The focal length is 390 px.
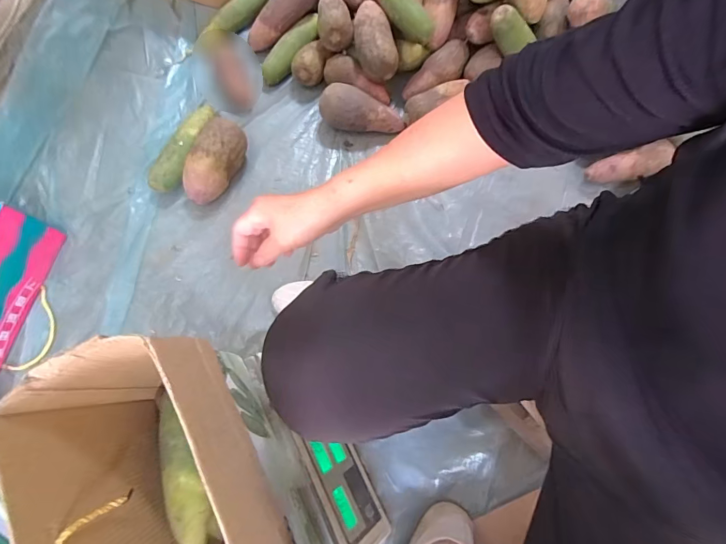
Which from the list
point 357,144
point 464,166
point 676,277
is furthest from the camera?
point 357,144

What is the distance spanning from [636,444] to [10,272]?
0.880m

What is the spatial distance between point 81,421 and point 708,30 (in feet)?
1.862

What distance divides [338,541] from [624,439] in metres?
0.423

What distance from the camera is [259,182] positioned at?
77.5 cm

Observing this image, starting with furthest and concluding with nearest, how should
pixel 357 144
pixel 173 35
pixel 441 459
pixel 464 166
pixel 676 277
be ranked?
pixel 173 35
pixel 357 144
pixel 441 459
pixel 464 166
pixel 676 277

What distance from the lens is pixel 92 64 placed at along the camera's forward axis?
2.725ft

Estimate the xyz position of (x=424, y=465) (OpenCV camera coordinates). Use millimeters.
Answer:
(104, 325, 650)

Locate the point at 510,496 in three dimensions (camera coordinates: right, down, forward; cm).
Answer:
(24.9, 37.8, 65.2)

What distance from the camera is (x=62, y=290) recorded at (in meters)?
0.705

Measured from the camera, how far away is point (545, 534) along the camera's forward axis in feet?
1.218

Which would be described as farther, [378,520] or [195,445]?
[378,520]

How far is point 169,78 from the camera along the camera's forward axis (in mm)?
848

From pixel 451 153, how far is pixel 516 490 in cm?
59.3

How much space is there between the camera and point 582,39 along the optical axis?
247 millimetres

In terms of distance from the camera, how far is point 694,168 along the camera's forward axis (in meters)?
0.216

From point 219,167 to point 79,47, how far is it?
1.536 feet

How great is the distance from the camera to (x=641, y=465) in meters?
0.292

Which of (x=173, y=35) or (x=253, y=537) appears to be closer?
(x=253, y=537)

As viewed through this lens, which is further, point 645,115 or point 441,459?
point 441,459

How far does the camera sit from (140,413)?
500 mm

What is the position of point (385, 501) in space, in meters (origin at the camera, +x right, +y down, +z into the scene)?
(0.036, 0.372, 0.626)

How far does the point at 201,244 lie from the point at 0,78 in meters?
0.564
